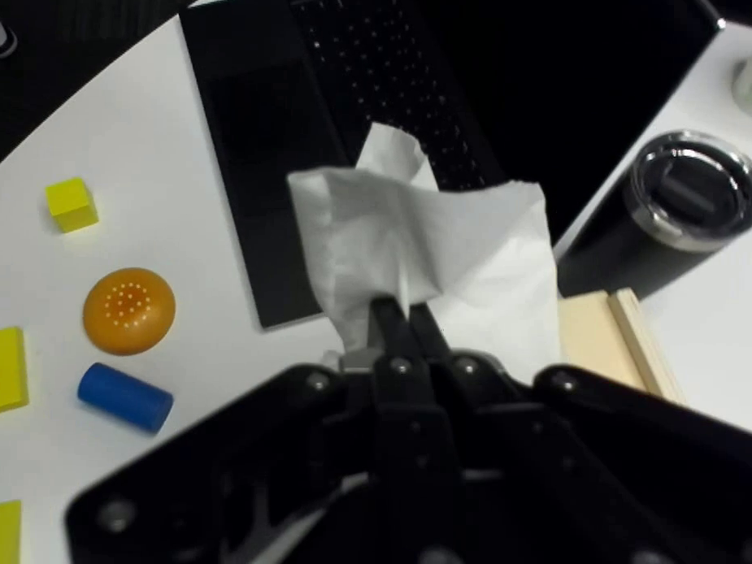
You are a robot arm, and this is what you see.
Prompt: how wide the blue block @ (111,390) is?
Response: Probably around 1.1 inches.

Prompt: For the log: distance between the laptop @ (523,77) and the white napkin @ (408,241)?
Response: It's about 13.8 inches.

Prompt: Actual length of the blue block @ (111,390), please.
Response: around 2.6 inches

